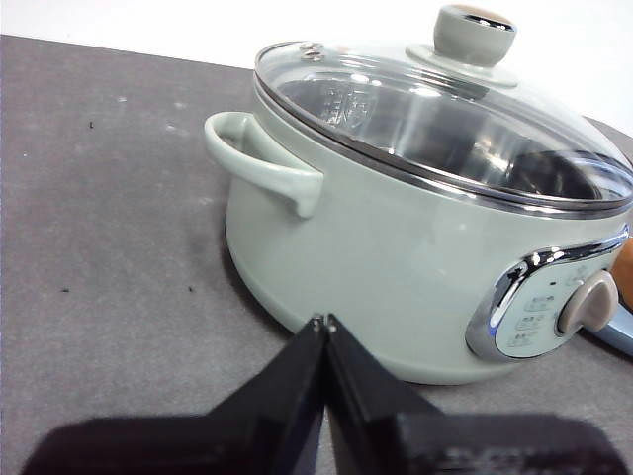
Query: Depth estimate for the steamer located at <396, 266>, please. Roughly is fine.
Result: 9 inches
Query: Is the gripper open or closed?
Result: The gripper looks closed, with its fingertips together.
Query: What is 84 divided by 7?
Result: 12
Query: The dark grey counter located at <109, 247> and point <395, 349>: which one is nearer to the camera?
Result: point <395, 349>
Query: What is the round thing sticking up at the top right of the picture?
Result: A lid knob
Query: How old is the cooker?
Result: I can't tell how old it is from a photo.
